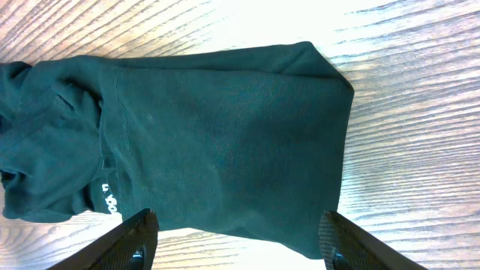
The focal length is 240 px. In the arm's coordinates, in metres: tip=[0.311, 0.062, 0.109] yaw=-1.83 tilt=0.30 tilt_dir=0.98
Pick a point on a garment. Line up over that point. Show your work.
Garment: pixel (197, 137)
Where the gripper would land: (274, 141)
Gap right in the image ≈ -0.060 m
Gap up in the image ≈ -0.003 m
Image right, in the arm's axes = (cos(yaw), sin(yaw)) = (cos(-1.83), sin(-1.83)) = (-0.256, -0.967)
Image up, in the arm's axes = (-sin(yaw), cos(yaw)) = (0.967, -0.256)
Move = gap right × image right + gap up × image up = -0.060 × (-0.256, -0.967) + (-0.003) × (0.967, -0.256) = (0.012, 0.059) m
Target = tip + move = (0.311, 0.062) + (0.012, 0.059) = (0.323, 0.121) m
Length of the move = √(0.012² + 0.059²) = 0.060 m
Lined up before the move (within 0.02 m)? 0.060 ≥ 0.02, so no
